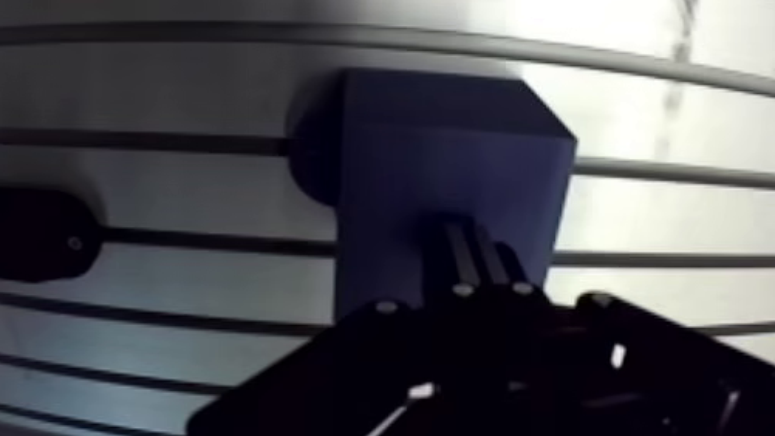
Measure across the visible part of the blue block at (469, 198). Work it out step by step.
Physical span: about 7.2 cm
Edges: (340, 193), (562, 203)
Span in the image = sqrt((562 - 340)^2 + (203 - 193)^2) = 222 px
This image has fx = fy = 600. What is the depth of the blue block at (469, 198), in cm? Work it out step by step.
Depth = focal length * physical span / span in the image = 600 * 7.2 / 222 = 19.5 cm
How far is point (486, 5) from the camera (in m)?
0.226
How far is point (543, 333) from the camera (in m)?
0.114
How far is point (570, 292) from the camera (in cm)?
29.0
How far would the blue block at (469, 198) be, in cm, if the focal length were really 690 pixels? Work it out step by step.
Depth = focal length * physical span / span in the image = 690 * 7.2 / 222 = 22.4 cm
